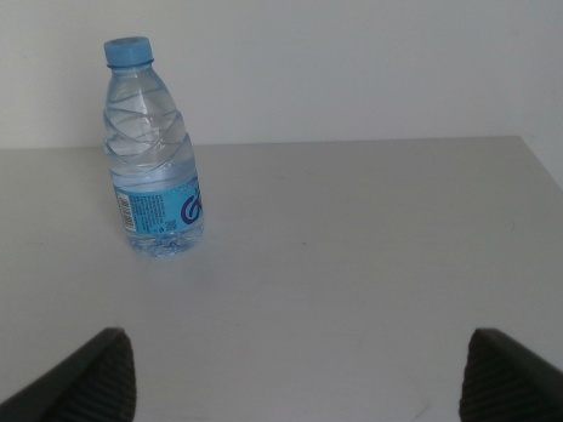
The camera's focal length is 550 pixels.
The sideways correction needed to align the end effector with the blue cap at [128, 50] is 0.10 metres to the left.
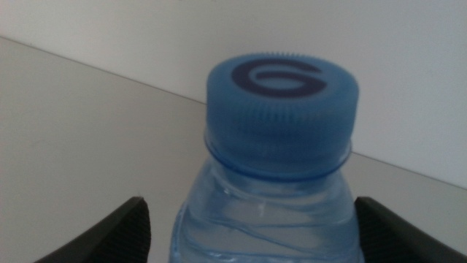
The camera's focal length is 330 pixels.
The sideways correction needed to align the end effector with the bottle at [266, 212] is 0.02 metres to the right.
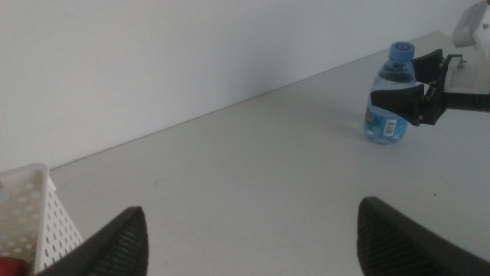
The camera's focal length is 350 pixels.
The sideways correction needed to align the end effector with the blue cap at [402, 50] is 0.21 metres to the right.
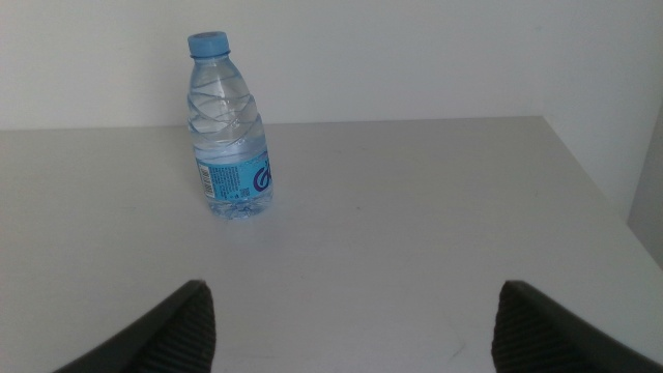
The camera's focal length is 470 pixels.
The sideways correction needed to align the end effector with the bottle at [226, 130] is 0.09 metres to the left.
